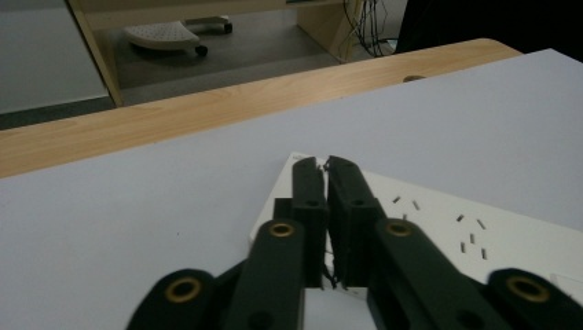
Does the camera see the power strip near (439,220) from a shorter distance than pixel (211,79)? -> Yes
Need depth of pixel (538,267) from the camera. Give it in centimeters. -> 18.3 centimeters
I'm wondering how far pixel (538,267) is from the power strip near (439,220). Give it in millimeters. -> 61 millimeters
